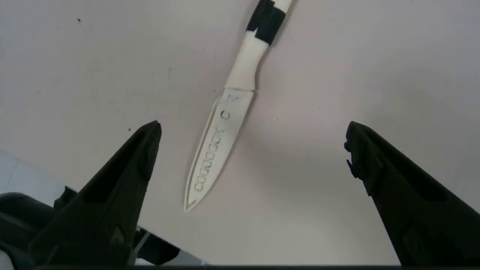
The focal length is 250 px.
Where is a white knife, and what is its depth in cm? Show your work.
Pixel: (218, 146)
Endpoints: (219, 97), (248, 109)
Apparent size = sqrt((248 - 219)^2 + (109 - 97)^2) = 31 px
Actual size ≈ 2.5 cm
Distance = focal length * actual size / apparent size = 250 * 2.5 / 31 = 20.2 cm
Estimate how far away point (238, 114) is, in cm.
19.5
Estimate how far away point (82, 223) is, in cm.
6.4
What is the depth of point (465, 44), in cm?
17.3
